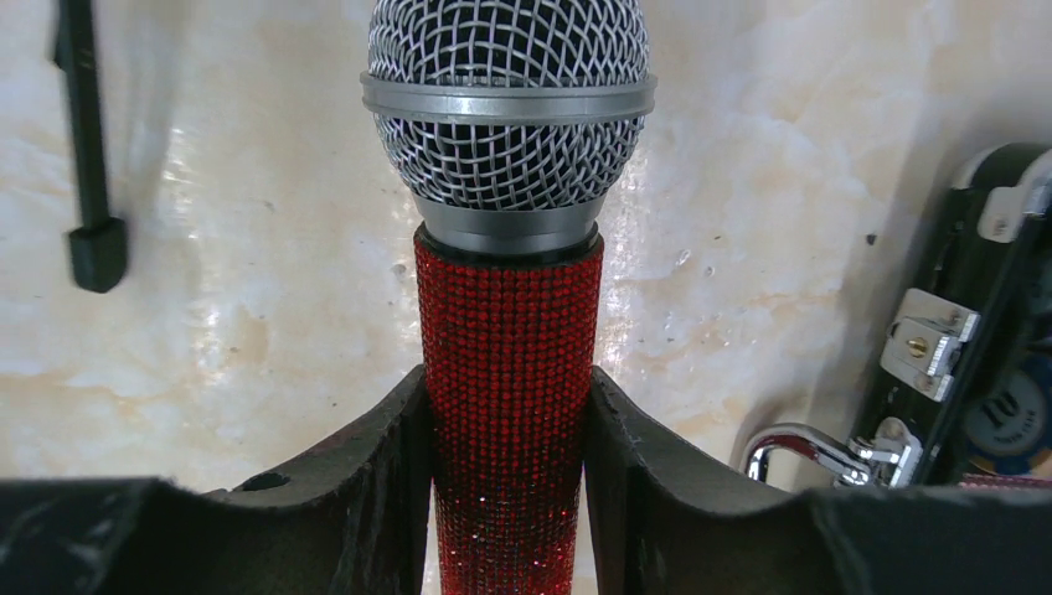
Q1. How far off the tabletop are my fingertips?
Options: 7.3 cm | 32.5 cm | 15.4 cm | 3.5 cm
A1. 3.5 cm

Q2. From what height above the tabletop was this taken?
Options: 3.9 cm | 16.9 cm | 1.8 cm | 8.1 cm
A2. 16.9 cm

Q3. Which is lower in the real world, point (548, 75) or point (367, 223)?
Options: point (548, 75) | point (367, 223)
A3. point (367, 223)

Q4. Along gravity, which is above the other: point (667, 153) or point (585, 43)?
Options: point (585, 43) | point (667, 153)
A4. point (585, 43)

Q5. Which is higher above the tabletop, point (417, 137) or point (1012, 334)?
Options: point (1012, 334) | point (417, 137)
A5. point (417, 137)

